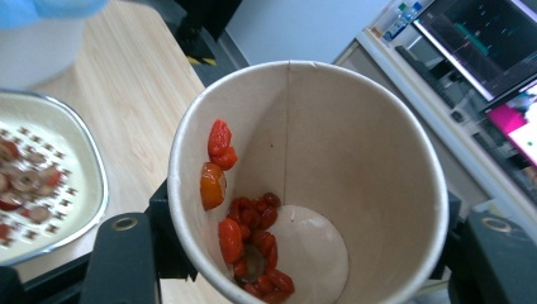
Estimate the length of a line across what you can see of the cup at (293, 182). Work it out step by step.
True span ≈ 7.2 cm
Edges: (167, 182), (445, 182)
Span in the image = 445 − 167 = 278 px
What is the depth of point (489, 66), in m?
1.389
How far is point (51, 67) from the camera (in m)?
0.367
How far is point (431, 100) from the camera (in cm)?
120.5
